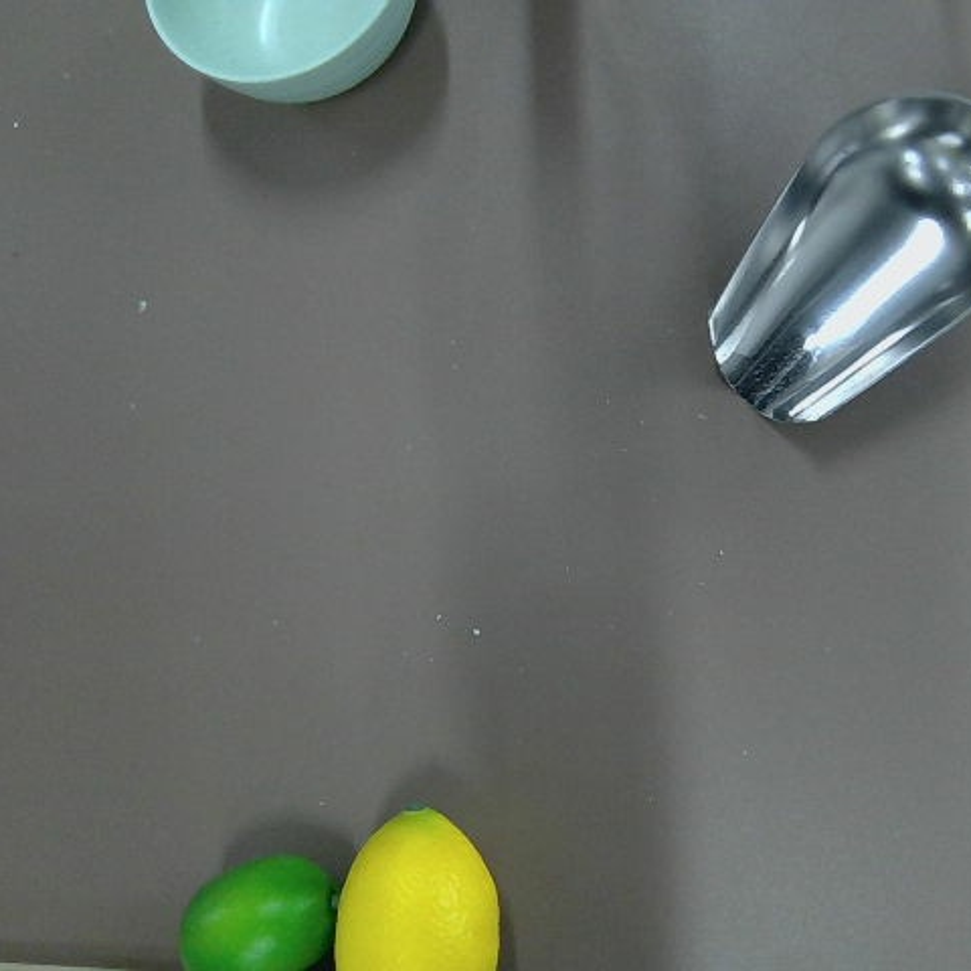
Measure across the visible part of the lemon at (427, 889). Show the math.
Physical size ≈ 6.1 cm
Edge pixels: (342, 889), (494, 889)
Size in pixels = 494 - 342 = 152 px
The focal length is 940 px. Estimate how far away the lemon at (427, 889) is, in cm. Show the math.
Distance = focal length × physical size / size in pixels = 940 × 6.1 / 152 = 37.7 cm
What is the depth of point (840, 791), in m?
0.402
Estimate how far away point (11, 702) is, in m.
0.469
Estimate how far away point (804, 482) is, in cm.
42.2
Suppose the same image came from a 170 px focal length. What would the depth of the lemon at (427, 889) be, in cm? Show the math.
Distance = focal length × physical size / size in pixels = 170 × 6.1 / 152 = 6.8 cm
